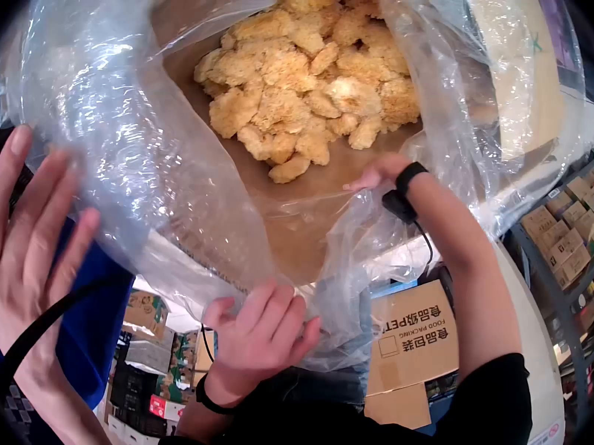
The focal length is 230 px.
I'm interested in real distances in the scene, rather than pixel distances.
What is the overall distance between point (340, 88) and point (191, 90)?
1.403 feet

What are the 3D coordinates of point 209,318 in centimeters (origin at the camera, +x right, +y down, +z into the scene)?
(-7.5, 8.3, 17.3)

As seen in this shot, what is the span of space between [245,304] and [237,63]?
0.519 metres

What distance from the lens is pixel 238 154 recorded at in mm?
672

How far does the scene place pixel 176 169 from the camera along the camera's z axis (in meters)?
0.125

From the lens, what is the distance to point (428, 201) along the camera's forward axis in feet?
0.915

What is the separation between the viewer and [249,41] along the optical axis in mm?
392

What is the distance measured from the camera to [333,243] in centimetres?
39.0

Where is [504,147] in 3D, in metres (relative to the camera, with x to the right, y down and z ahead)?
(0.338, -0.124, 0.237)

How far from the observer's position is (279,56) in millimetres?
430

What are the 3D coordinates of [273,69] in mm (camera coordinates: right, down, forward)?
(-57, -367, 456)

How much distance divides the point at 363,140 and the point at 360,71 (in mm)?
192

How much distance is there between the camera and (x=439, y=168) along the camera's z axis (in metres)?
0.326

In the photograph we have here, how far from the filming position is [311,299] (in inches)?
14.17

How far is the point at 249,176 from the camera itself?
685 millimetres
